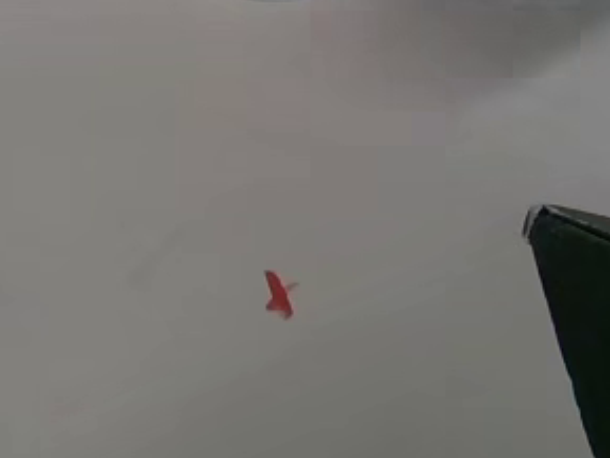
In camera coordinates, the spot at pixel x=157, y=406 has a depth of 223 mm.
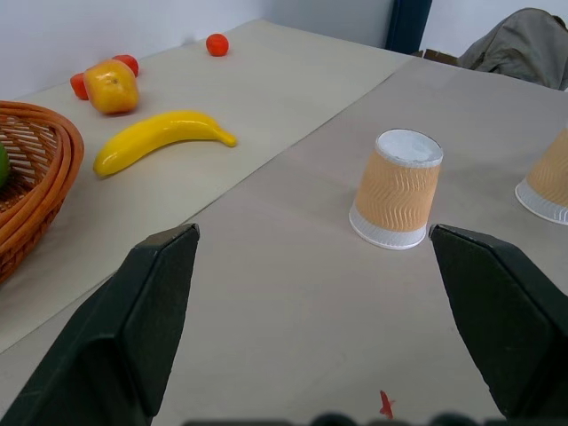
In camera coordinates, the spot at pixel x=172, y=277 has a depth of 79 mm.
